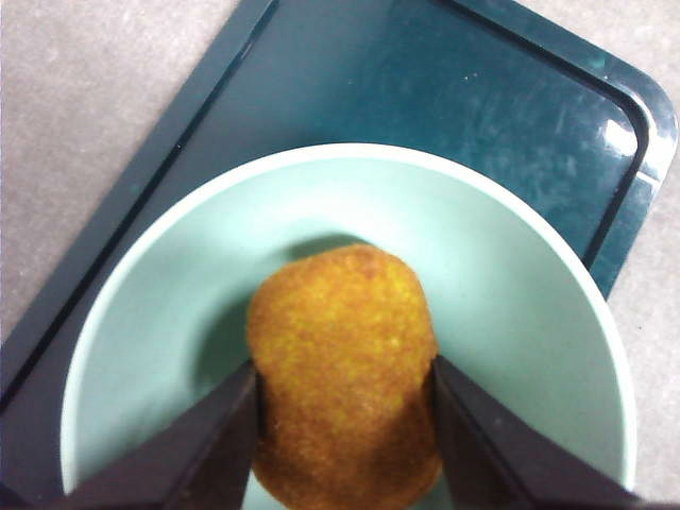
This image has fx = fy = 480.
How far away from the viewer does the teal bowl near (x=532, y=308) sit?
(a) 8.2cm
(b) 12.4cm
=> (b)
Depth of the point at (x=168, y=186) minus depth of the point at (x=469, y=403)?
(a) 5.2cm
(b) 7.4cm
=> (b)
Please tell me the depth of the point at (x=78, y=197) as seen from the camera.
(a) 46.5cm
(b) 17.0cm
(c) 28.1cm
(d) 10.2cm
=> (b)
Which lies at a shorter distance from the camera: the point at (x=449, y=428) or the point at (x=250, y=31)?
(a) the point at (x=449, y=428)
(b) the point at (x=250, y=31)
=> (a)
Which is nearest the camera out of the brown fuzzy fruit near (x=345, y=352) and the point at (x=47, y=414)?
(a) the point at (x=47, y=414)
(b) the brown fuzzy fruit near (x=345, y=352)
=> (b)
